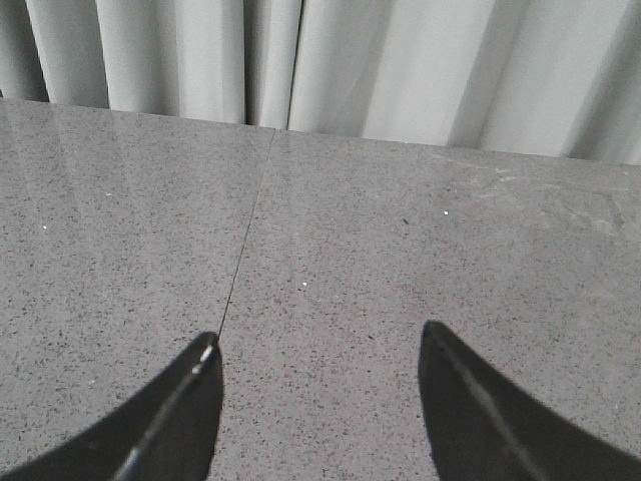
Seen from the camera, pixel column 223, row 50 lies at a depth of 62.7 centimeters.
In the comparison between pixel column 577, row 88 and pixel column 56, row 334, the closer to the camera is pixel column 56, row 334.
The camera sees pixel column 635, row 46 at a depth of 64.6 centimeters.
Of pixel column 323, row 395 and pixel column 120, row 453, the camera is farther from pixel column 323, row 395.
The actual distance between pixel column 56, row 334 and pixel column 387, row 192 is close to 37.3 centimeters.
